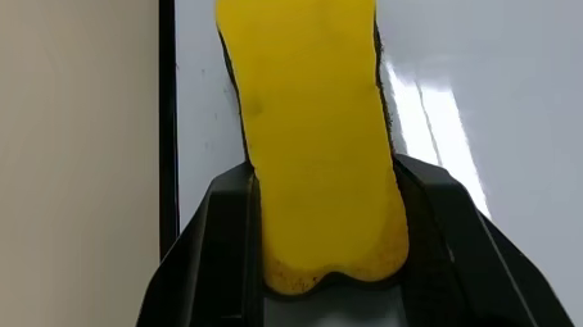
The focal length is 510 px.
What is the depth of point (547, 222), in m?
0.10
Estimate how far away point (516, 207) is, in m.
0.10
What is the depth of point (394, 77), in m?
0.12
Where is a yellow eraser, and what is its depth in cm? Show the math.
Position in the image: (298, 36)
Edges: (247, 142), (384, 117)
Size in pixels = √((384 − 247)² + (142 − 117)²) = 139 px
Actual size ≈ 2.6 cm
Depth = focal length × actual size ÷ size in pixels = 510 × 2.6 ÷ 139 = 9.5 cm
